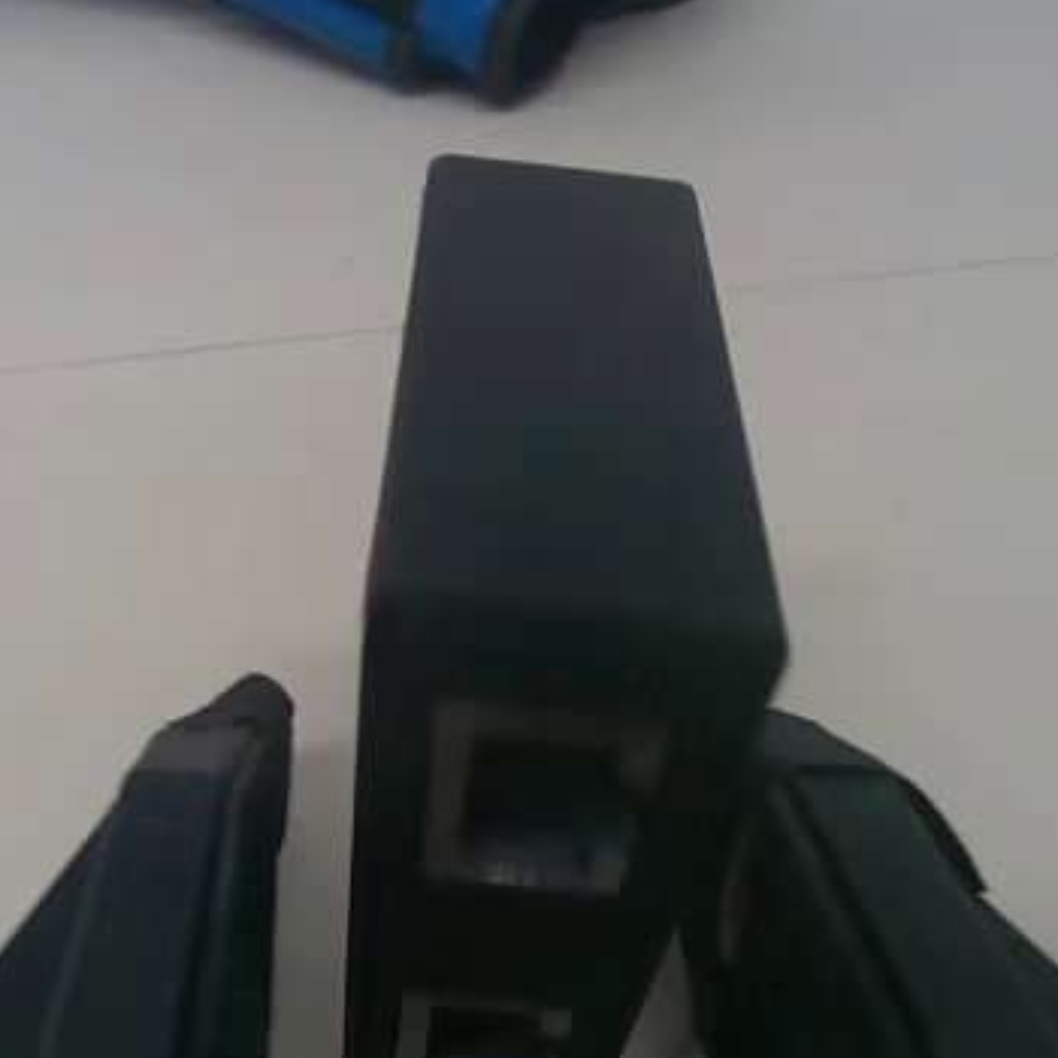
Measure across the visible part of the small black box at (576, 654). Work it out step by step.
True size: about 2.3 cm
Endpoints: (365, 634), (778, 675)
Apparent size = sqrt((778 - 365)^2 + (675 - 634)^2) = 415 px
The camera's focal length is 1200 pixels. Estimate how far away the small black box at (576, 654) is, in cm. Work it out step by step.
Distance = focal length * true size / apparent size = 1200 * 2.3 / 415 = 6.7 cm
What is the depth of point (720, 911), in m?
0.09
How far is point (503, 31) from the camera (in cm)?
24.2
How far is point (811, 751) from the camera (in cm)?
8.5
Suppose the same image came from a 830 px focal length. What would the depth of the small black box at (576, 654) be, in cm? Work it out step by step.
Distance = focal length * true size / apparent size = 830 * 2.3 / 415 = 4.6 cm
